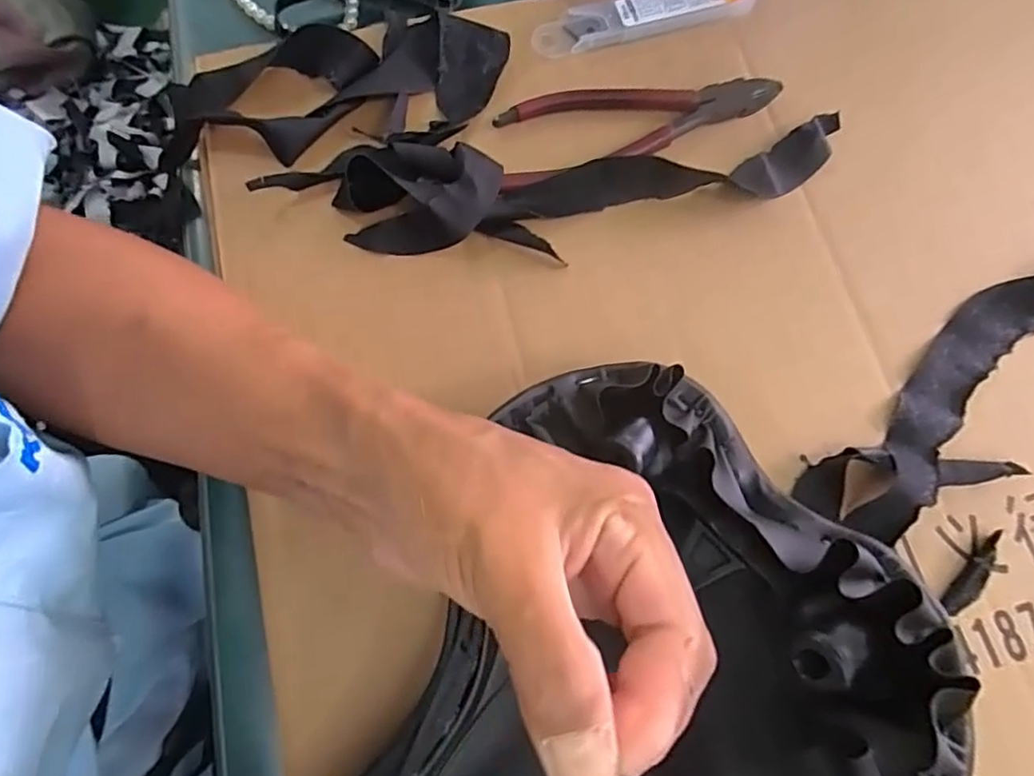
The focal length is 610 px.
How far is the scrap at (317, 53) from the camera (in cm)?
31.9
